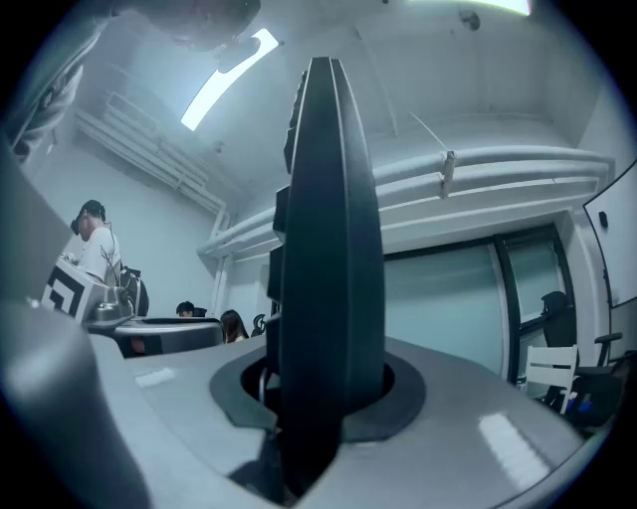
Query: What's the depth to the spot at pixel (447, 325)?
Result: About 3.2 feet.
Query: I'm trying to tell which is farther from the camera, the spot at pixel (199, 140) or the spot at pixel (421, 216).
Result: The spot at pixel (199, 140).
Query: I want to know how far the spot at pixel (260, 266) is from the camera.
Result: About 6.1 feet.
Query: Depth reading at the spot at pixel (443, 236)?
Result: About 3.2 feet.
Query: In three-dimensional space, how far apart are the spot at pixel (421, 216) and the spot at pixel (260, 266)?
Result: About 6.1 feet.
